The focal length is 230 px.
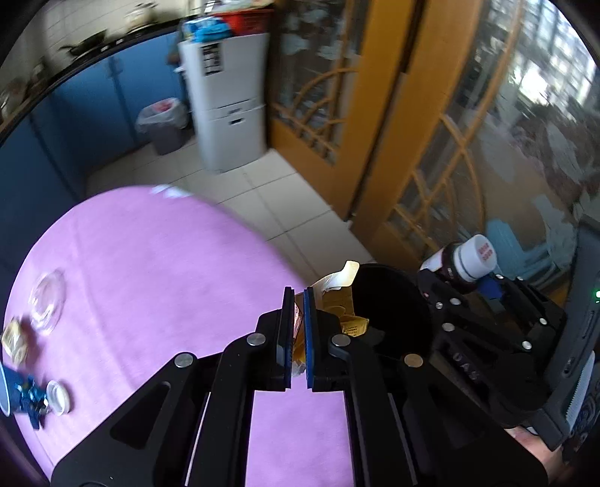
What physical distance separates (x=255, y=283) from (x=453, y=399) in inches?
7.15

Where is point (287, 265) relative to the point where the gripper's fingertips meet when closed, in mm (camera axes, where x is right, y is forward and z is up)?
(-11, 88, 12)

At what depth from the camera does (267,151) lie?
1237mm

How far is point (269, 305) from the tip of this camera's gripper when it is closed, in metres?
0.072

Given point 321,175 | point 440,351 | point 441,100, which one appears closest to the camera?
point 440,351

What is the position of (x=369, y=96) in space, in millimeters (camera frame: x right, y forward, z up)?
(205, 561, 424)

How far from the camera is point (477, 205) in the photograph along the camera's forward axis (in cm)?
44.4

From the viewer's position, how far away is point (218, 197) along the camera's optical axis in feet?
3.377

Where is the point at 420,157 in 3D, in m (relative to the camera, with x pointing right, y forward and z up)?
(0.324, 0.531, 0.223)

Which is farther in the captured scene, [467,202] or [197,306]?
[467,202]

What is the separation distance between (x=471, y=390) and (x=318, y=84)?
92.0cm

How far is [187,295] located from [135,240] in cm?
10.0

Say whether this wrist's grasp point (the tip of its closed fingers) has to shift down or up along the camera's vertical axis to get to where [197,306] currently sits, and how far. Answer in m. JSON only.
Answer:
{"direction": "down", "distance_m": 0.024}

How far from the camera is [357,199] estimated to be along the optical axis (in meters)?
0.876

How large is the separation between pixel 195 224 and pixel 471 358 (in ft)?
0.855

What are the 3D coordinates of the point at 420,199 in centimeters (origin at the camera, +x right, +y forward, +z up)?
(35.4, 60.6, 12.1)

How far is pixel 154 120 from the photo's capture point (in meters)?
0.974

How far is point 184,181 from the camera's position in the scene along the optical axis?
3.533 feet

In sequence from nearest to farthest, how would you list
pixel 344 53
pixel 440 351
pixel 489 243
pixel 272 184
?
pixel 440 351
pixel 489 243
pixel 344 53
pixel 272 184

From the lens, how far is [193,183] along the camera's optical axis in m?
1.070

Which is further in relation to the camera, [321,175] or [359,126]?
[321,175]

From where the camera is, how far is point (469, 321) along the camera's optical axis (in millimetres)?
104

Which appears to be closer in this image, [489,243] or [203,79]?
[489,243]

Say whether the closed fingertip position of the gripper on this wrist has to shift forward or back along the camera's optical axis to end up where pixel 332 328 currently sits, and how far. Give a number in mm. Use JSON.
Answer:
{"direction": "back", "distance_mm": 43}

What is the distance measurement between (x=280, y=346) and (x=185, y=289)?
0.157 m

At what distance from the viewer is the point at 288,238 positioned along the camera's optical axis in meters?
0.938

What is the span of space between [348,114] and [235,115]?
1.763ft
